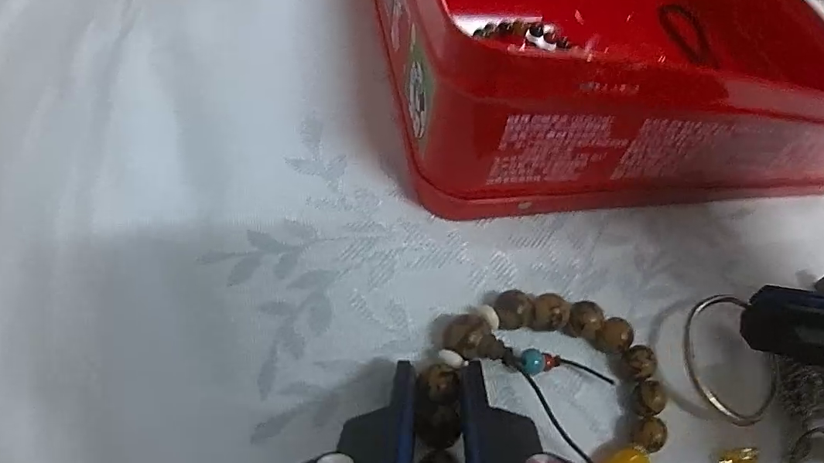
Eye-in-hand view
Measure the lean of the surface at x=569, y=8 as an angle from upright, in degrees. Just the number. 89
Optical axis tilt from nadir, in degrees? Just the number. 32
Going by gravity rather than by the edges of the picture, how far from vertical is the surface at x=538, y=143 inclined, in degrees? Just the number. 0
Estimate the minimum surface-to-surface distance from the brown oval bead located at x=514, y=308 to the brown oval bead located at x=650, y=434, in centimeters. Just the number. 4.4
